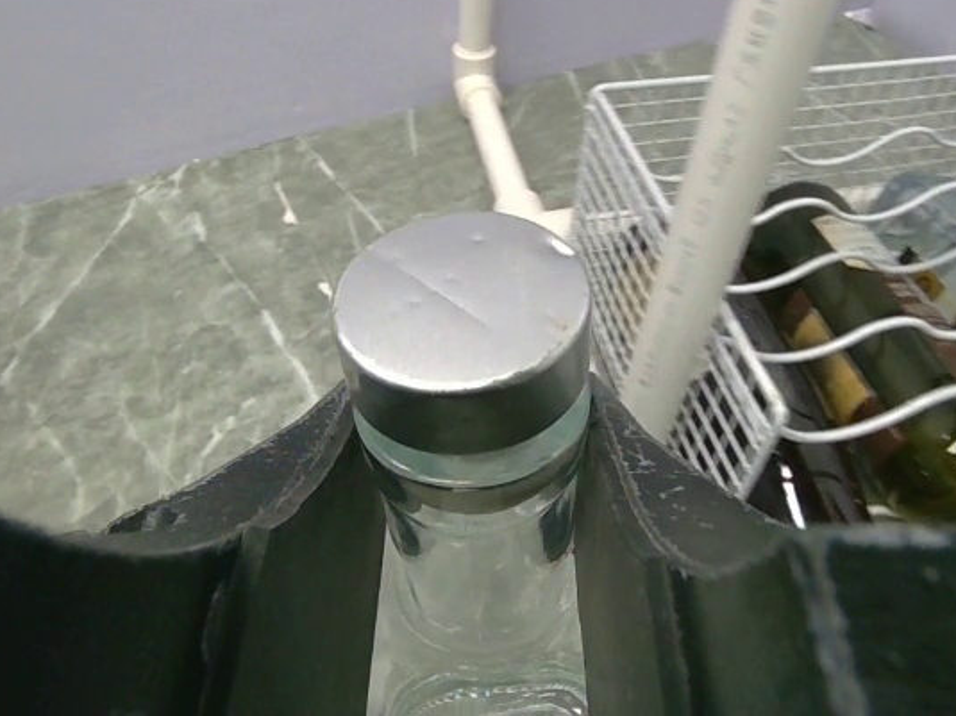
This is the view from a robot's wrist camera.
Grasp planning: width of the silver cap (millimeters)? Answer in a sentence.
To fit around the silver cap, the fingers should spread 31 millimeters.

